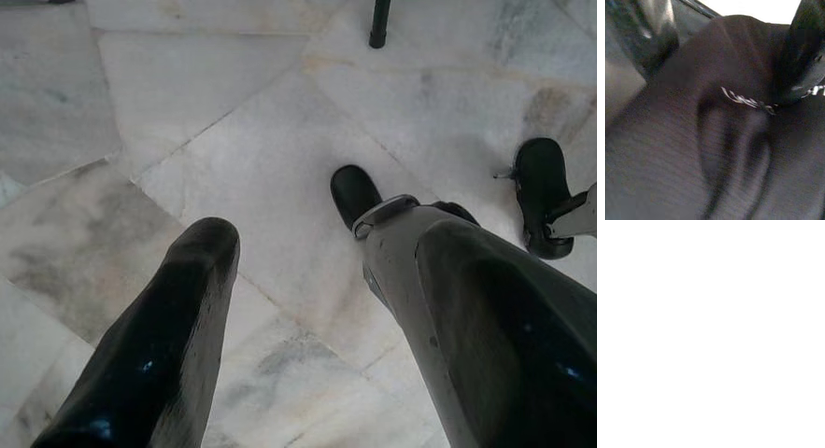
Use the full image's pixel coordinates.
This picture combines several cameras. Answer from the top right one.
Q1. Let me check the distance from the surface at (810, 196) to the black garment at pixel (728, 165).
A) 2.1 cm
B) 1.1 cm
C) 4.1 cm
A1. C

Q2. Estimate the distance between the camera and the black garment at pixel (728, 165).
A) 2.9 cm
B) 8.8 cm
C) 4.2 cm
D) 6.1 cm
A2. D

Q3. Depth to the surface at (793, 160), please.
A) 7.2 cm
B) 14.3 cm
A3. A

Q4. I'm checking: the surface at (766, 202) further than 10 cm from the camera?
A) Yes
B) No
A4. B

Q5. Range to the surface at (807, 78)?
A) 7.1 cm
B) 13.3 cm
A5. A

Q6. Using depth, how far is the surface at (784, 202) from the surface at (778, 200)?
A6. 0.4 cm

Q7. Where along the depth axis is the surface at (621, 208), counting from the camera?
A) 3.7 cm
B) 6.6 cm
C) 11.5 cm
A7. B

